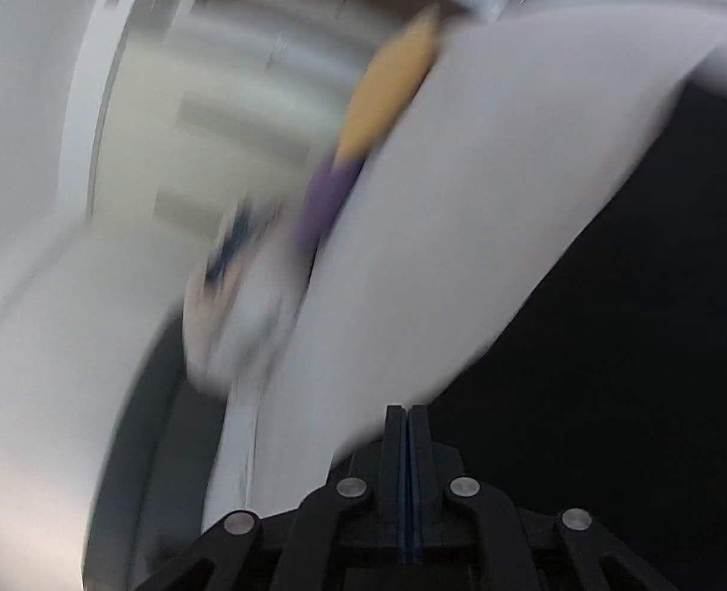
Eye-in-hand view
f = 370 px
Q: which is deeper the surface at (515, 519) or the surface at (203, 95)
A: surface at (203, 95)
Q: Estimate how far from the lens the surface at (401, 561) is. In centimeters, please.
A: 6
Q: Check which of the surface at (109, 271) and the surface at (349, 411) is farther from the camera.
A: surface at (109, 271)
Q: distance the surface at (109, 271) and the surface at (401, 561)
In centimeters, please.
A: 359
